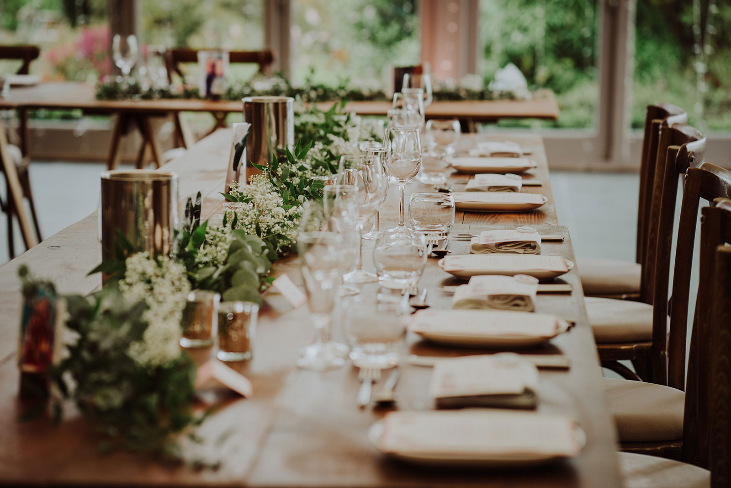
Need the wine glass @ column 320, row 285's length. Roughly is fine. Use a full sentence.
In real life, the wine glass @ column 320, row 285 is about 0.2 m long.
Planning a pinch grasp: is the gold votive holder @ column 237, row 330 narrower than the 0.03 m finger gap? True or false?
False
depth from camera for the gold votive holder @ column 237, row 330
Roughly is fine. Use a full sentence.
Looking through the camera, the gold votive holder @ column 237, row 330 is about 1.7 m away.
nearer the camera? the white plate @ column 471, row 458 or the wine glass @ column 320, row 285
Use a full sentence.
Of the white plate @ column 471, row 458 and the wine glass @ column 320, row 285, the one in front from the camera's view is the white plate.
